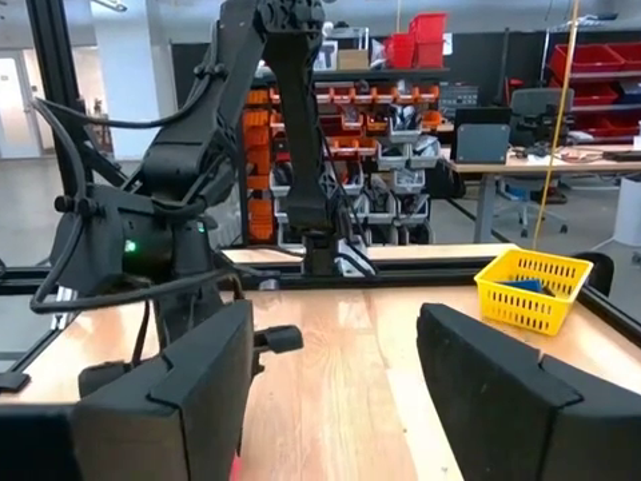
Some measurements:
the spot at pixel (x=548, y=341) z distance from camera: 0.5 meters
distance the spot at pixel (x=472, y=119) to the spot at pixel (x=144, y=63): 3.8 meters
the spot at pixel (x=441, y=369) distance from lens: 0.1 meters
depth offset the spot at pixel (x=331, y=104) relative to the spot at pixel (x=508, y=354): 2.2 meters
